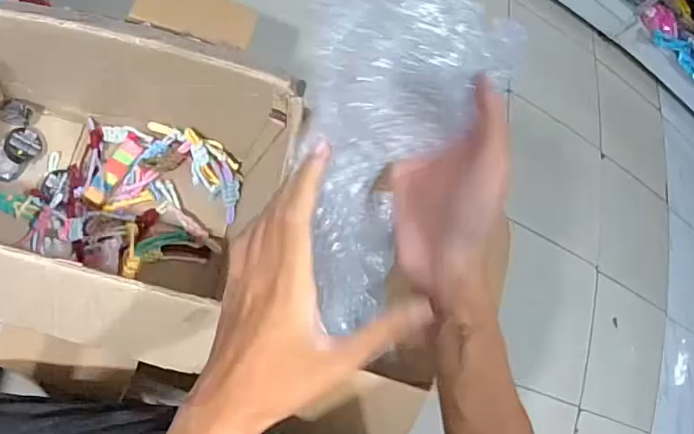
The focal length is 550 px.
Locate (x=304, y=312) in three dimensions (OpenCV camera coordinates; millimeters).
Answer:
(-22, 50, 285)

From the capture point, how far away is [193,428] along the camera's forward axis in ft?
0.936

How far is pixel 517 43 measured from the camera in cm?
33.5

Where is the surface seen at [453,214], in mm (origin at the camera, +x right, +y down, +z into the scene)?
(63, -3, 321)

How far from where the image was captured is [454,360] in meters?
0.342

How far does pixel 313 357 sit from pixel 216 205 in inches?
15.06

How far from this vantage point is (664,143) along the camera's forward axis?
5.841 ft

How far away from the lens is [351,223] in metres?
0.344

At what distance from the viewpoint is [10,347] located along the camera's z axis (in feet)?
1.671

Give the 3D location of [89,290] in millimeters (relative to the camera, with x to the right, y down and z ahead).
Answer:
(-204, 55, 400)

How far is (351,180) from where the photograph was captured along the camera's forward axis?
341 mm

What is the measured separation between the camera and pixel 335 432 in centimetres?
56.7

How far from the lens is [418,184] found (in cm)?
34.4
